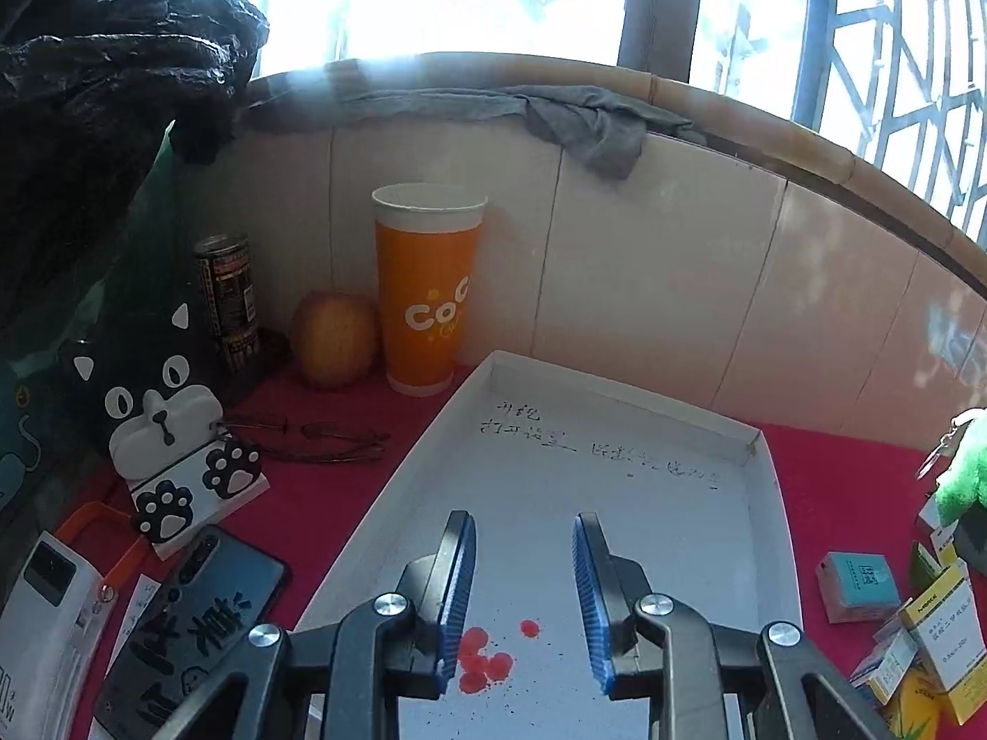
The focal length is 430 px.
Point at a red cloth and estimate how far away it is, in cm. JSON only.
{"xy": [850, 494], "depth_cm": 34.4}
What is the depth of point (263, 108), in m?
0.258
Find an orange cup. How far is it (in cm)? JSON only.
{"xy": [425, 227], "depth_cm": 26.2}
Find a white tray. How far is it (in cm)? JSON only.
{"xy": [681, 485], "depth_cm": 32.6}
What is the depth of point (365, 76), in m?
0.264
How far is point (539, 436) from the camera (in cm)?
34.8
